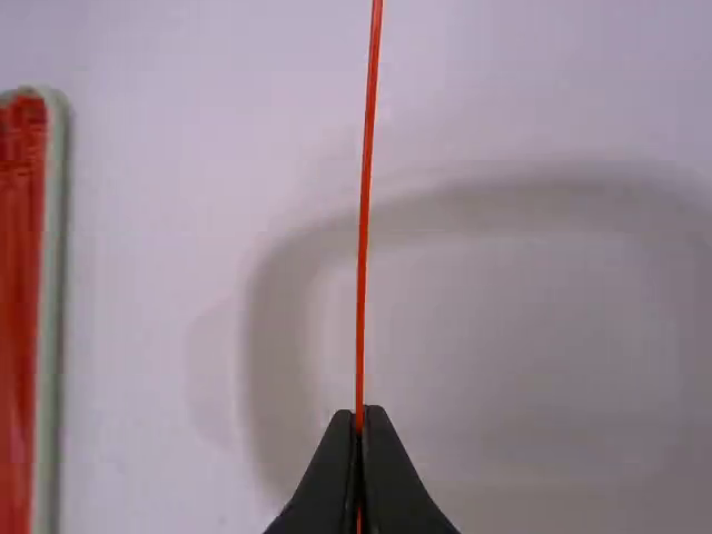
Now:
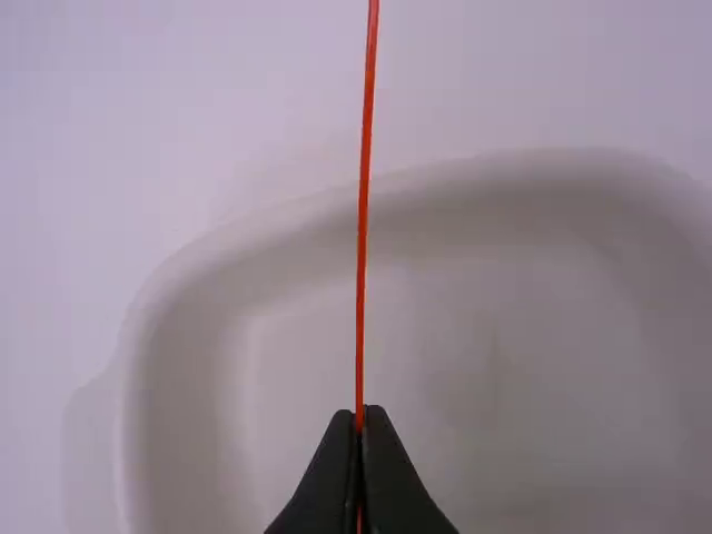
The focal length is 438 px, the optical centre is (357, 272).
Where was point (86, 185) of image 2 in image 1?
[194, 146]
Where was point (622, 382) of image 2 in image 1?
[645, 346]
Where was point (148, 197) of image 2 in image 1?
[249, 161]
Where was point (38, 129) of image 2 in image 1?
[151, 93]
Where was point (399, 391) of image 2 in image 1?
[458, 338]
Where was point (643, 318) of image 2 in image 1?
[669, 296]
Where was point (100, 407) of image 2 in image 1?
[205, 333]
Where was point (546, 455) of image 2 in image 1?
[575, 398]
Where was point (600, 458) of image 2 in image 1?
[618, 404]
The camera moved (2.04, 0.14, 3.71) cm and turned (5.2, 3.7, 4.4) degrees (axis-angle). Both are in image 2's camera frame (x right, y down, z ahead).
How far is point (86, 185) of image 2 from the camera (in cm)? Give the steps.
Same point in image 1: (194, 146)
Lens distortion: small
Without the rotation = (194, 146) rotated by (-5.2, -3.7, -4.4) degrees = (157, 199)
Disparity in x = 157 - 86 = 71 px
Pixels from centre = 157 - 357 = -200 px
Depth = (focal length × move right - pixels from centre × move ahead) / disparity = (438 × 2.04 - (-200) × 3.71) / 71 = (893.52 - (-742)) / 71 = 1635.52 / 71 = 23.0 cm
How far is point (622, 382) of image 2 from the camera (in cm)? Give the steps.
Same point in image 1: (645, 346)
Lens distortion: small
Without the rotation = (645, 346) rotated by (-5.2, -3.7, -4.4) degrees = (617, 363)
Disparity in y = 363 - 382 = -19 px
Pixels from centre = 363 - 272 = 91 px
Depth = (focal length × move down - pixels from centre × move ahead) / disparity = (438 × 0.14 - 91 × 3.71) / (-19) = (61.32 - 337.61) / (-19) = -276.29 / (-19) = 14.5 cm
